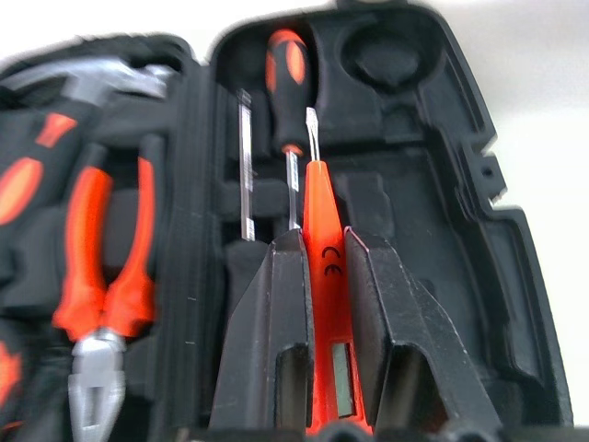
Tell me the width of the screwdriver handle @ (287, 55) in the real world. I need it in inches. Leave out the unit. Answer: 0.9
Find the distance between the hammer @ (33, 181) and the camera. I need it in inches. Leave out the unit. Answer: 7.4
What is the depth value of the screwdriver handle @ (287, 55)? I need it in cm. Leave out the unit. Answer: 20.9
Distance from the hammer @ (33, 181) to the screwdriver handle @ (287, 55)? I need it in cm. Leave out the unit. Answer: 15.4
